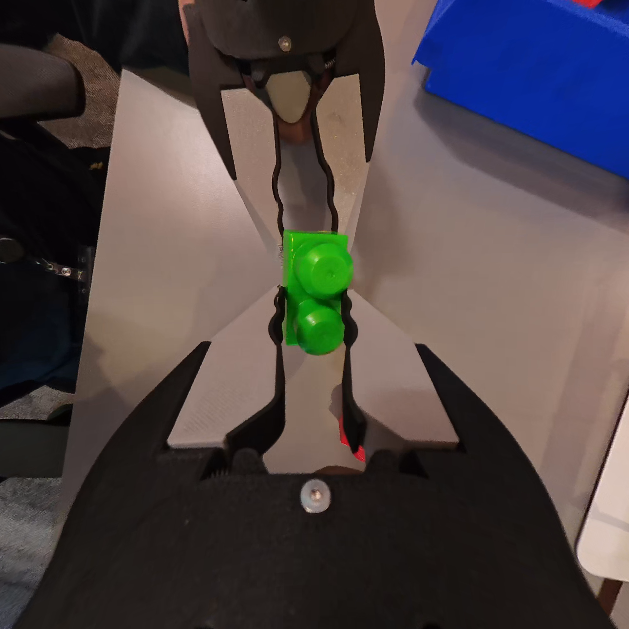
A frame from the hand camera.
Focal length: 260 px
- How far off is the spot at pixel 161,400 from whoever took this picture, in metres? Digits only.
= 0.072
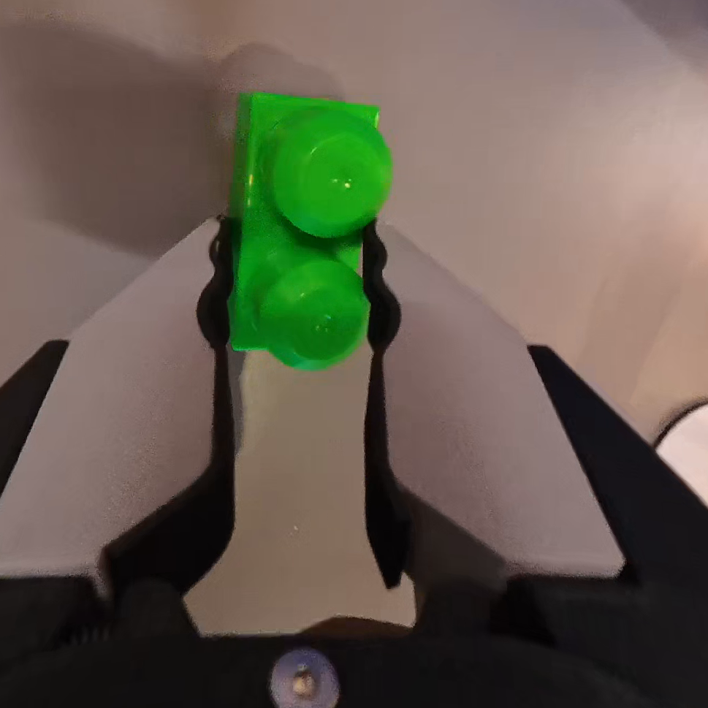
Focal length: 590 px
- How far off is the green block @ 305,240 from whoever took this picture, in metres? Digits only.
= 0.133
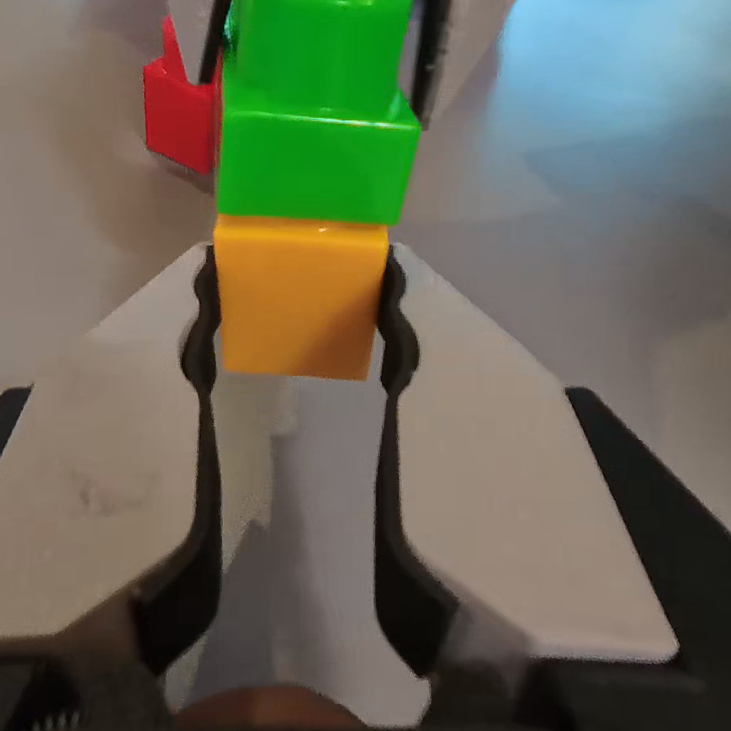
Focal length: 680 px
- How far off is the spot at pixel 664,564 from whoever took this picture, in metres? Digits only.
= 0.076
